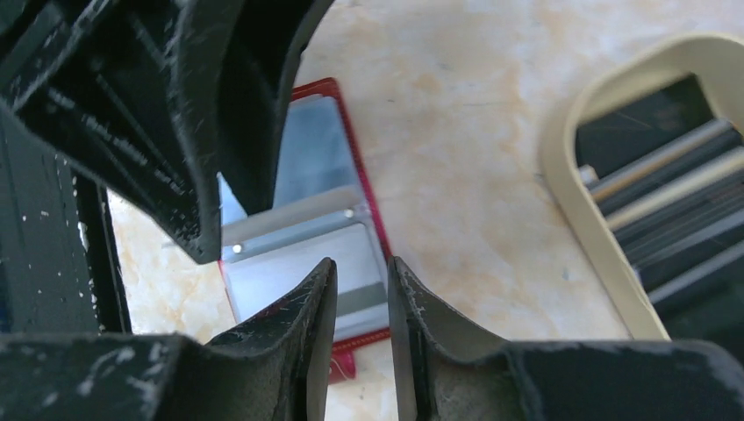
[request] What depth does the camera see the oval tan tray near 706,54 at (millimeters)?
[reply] 183
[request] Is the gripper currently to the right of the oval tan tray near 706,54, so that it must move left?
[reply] no
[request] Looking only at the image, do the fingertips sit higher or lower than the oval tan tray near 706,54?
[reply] lower
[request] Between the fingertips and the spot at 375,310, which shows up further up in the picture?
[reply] the fingertips
